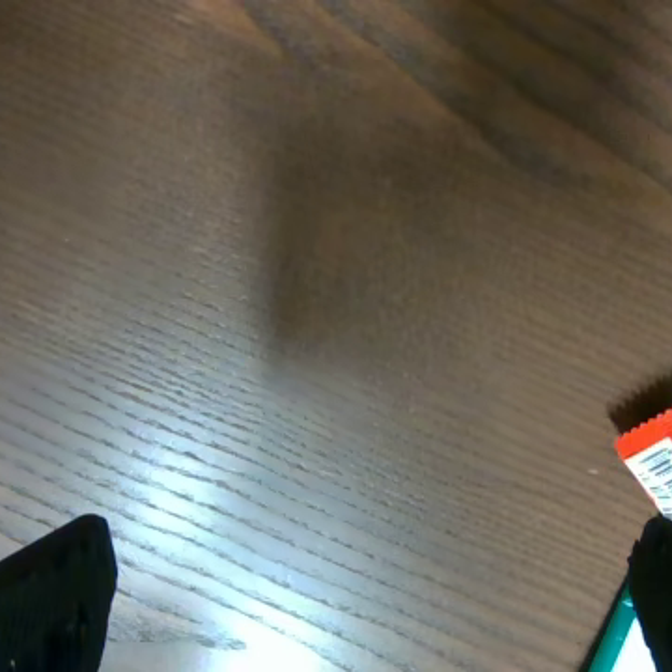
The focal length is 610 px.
Operator: From fingertips to the barcode at pixel <665, 475>, what's the distance in inches?
Robot: 5.3
